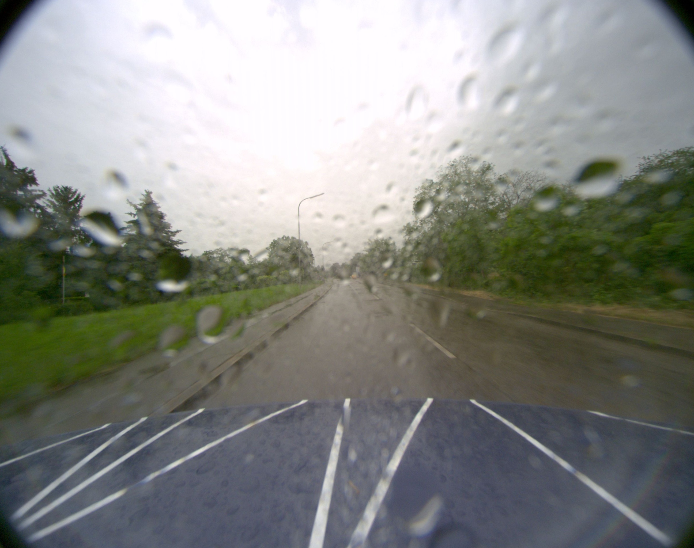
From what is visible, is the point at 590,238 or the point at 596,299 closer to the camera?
the point at 596,299

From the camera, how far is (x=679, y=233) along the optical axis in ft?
23.2

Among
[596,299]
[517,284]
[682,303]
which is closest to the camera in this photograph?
[682,303]

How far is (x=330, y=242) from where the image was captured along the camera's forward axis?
5253cm

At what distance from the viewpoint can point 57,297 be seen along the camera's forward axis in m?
35.6

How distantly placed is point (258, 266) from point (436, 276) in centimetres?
3125

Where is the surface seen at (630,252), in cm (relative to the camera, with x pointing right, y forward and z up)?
(948, 819, 80)

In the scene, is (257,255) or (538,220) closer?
(538,220)

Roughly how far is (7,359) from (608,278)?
16.5 metres

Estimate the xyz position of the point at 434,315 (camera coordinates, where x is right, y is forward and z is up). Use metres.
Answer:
(3.29, 9.28, -1.46)

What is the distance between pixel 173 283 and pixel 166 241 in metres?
4.16

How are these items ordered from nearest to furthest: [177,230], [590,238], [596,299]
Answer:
1. [596,299]
2. [590,238]
3. [177,230]

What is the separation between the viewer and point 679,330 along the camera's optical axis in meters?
5.52

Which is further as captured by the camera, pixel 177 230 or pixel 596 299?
pixel 177 230

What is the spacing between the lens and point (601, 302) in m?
8.40

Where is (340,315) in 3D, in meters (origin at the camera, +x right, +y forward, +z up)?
(-0.34, 10.21, -1.63)

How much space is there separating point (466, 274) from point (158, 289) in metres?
25.1

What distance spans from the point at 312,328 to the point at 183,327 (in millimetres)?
3477

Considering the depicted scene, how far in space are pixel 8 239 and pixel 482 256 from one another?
42954 millimetres

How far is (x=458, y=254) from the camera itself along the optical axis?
20.3 metres

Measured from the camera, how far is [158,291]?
20.0m

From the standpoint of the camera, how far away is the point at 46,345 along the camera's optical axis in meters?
5.12

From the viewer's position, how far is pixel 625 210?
118 feet
